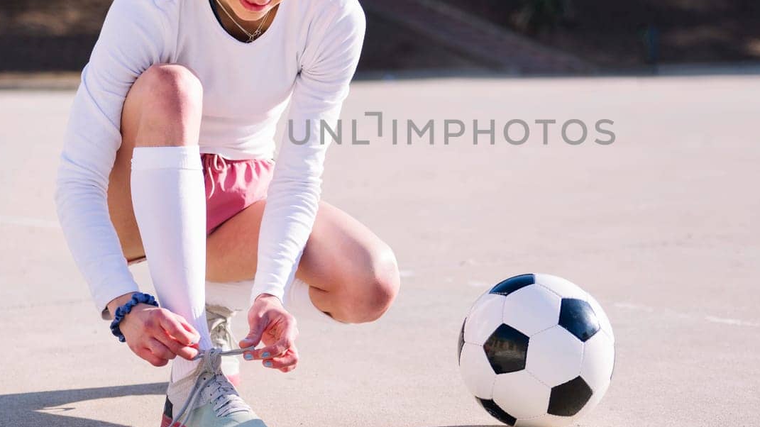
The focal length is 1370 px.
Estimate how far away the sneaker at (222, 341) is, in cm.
402.3
